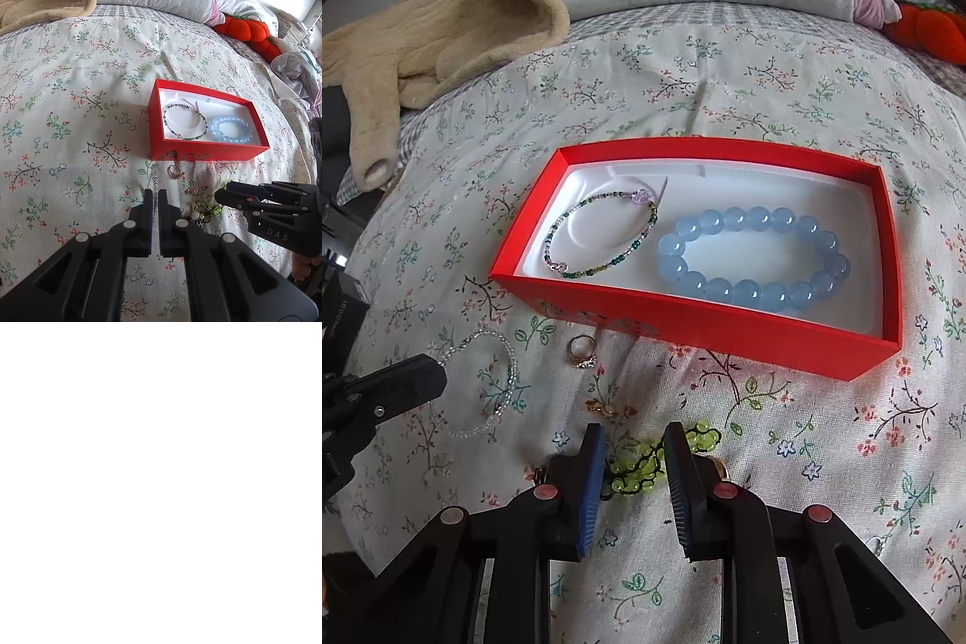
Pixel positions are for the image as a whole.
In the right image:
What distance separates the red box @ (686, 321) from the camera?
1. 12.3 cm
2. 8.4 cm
1.
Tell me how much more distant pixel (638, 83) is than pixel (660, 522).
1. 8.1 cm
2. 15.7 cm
2.
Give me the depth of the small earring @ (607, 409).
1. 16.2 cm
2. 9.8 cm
1.
